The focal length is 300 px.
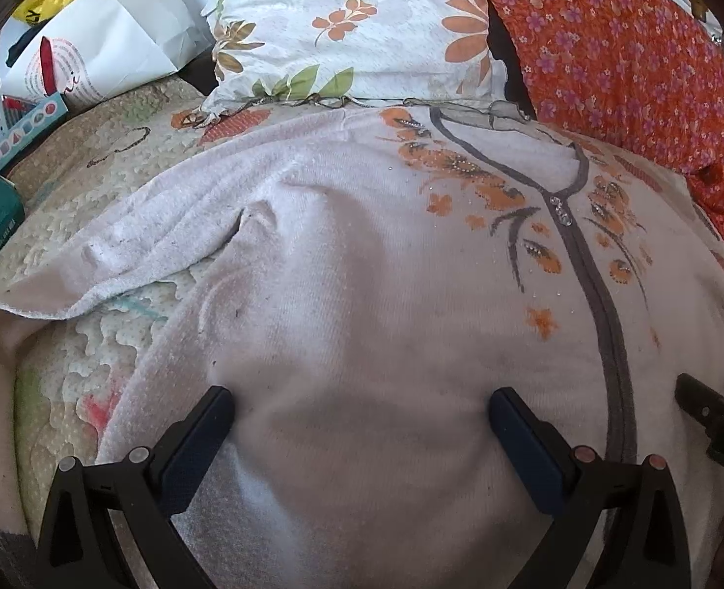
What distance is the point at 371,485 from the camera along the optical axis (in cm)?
8.4

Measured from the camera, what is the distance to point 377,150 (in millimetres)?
227

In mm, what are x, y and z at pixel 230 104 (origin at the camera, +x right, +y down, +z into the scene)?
(-172, -249, 312)

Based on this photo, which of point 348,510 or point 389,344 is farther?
point 389,344

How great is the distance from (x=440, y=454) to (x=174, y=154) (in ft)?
1.152

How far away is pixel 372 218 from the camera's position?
6.68 inches

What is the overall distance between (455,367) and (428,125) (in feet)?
0.842

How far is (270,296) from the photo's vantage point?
13.6 centimetres

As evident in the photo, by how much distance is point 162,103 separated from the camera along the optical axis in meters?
0.420

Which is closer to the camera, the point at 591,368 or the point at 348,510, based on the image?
the point at 348,510

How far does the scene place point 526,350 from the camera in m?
0.112

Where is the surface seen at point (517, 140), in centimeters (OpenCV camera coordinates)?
(15.8, -15.7, 25.0)

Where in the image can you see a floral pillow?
[347,31]

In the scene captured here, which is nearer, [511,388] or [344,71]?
[511,388]

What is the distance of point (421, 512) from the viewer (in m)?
0.077

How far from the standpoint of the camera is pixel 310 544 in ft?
0.231

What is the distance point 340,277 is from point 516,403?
94mm

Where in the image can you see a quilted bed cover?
(71, 345)

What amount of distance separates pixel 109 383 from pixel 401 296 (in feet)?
0.483

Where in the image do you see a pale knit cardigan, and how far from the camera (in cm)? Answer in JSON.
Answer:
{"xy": [366, 291], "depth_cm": 13.6}
